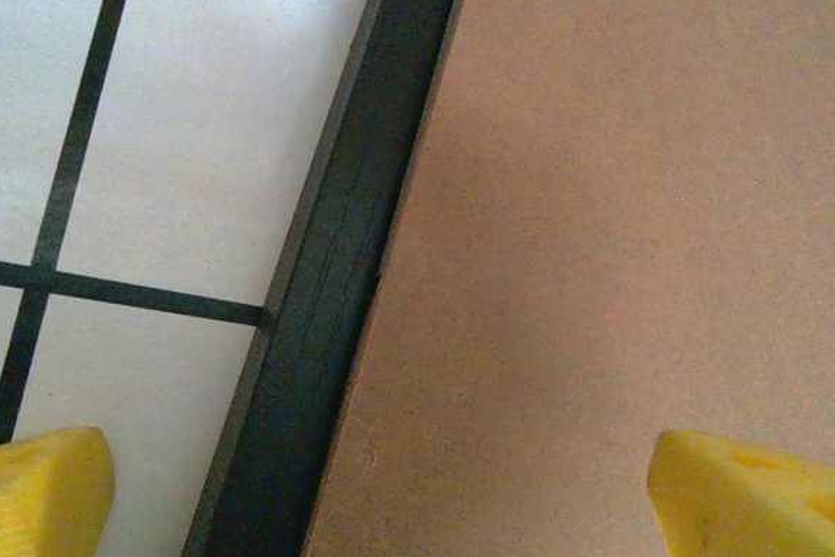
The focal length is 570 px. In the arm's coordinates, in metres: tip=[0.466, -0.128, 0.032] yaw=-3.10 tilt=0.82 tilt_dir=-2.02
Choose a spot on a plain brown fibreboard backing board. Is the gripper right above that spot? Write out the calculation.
Plain brown fibreboard backing board: at (609, 275)
Going straight down, the gripper lands at: (334, 446)
Error right in the image ≈ 0.079 m
Error up in the image ≈ 0.041 m
Image right, in the arm's axes = (cos(yaw), sin(yaw)) = (cos(-3.10), sin(-3.10)) = (-0.999, -0.042)
Image up, in the arm's axes = (-sin(yaw), cos(yaw)) = (0.042, -0.999)
Move = error right × image right + error up × image up = 0.079 × (-0.999, -0.042) + 0.041 × (0.042, -0.999) = (-0.077, -0.044) m
Target = tip + move = (0.466, -0.128) + (-0.077, -0.044) = (0.389, -0.172) m
Length of the move = √((-0.077)² + (-0.044)²) = 0.089 m
Lined up (within 0.02 m)? 0.089 ≥ 0.02, so no
